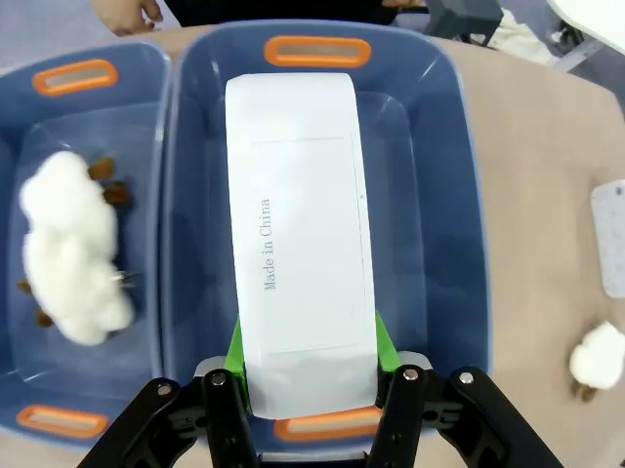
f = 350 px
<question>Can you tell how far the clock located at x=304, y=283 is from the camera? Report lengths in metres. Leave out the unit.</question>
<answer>0.120</answer>
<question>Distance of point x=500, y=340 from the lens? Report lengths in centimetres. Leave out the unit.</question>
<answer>30.9</answer>
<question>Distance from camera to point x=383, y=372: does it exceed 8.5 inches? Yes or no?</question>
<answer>no</answer>
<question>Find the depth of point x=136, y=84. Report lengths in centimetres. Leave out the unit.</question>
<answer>25.5</answer>
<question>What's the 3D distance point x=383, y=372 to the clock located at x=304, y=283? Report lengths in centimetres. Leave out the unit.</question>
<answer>4.2</answer>
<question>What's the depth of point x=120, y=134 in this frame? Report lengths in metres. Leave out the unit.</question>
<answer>0.282</answer>
